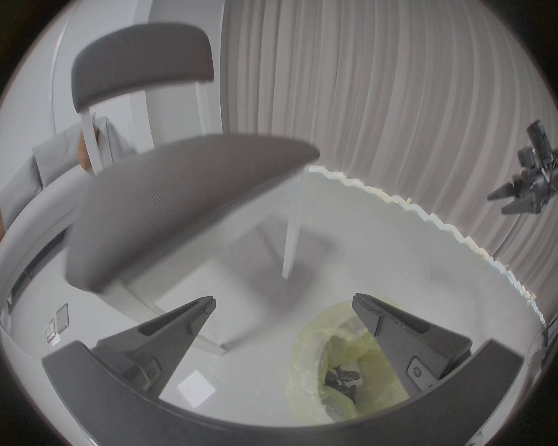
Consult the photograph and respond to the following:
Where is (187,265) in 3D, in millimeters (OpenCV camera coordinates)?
(-97, 44, 141)

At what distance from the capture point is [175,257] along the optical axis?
123mm

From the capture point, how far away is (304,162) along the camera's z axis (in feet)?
0.707

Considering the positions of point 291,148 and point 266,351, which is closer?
point 291,148

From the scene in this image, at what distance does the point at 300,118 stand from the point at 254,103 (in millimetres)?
599

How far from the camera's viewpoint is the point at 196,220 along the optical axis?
10.7cm

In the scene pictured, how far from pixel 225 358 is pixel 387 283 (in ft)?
2.126

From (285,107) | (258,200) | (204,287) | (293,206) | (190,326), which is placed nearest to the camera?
(190,326)

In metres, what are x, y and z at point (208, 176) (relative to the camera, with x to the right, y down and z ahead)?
(-0.067, -0.045, 0.132)

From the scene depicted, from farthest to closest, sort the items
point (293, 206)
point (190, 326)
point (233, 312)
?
1. point (233, 312)
2. point (293, 206)
3. point (190, 326)

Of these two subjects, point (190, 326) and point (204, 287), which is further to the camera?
point (204, 287)

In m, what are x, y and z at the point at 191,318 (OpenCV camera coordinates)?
(-0.048, 0.052, 0.067)

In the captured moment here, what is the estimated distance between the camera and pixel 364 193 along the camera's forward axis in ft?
3.673

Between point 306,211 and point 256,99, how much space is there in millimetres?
1435

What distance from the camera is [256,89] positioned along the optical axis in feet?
4.203

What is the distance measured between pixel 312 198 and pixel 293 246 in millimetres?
636

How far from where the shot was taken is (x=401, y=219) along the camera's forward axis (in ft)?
2.870

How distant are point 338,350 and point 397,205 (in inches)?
48.48

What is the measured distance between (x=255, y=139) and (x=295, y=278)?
469mm

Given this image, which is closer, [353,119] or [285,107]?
[353,119]

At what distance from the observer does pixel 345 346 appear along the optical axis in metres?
0.206

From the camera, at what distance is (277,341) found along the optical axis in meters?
0.371

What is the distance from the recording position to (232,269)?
552 millimetres
